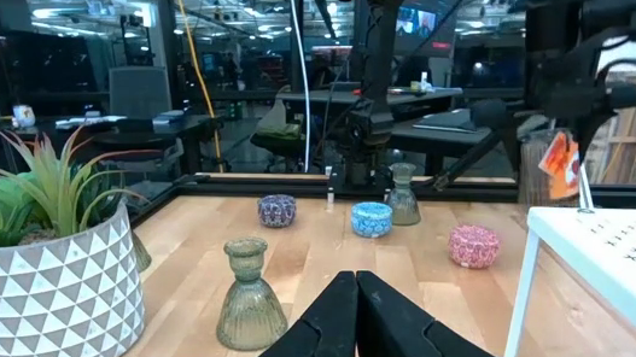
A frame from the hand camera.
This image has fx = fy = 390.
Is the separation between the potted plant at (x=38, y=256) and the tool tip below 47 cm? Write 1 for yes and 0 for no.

1

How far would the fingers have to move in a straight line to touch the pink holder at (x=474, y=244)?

42.9 cm

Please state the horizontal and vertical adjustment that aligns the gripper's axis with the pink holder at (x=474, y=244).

right: 18.9 cm; down: 14.2 cm

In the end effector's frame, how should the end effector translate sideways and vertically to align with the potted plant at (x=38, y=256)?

left: 21.3 cm; down: 6.5 cm

